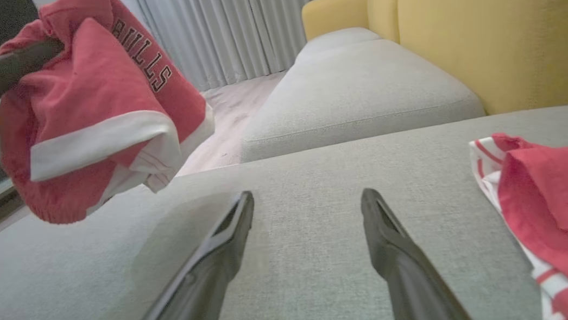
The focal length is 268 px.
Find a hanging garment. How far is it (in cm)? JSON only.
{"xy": [103, 102], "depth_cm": 17.6}
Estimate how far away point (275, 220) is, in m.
0.259
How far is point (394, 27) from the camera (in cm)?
140.8
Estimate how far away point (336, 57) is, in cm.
107.2
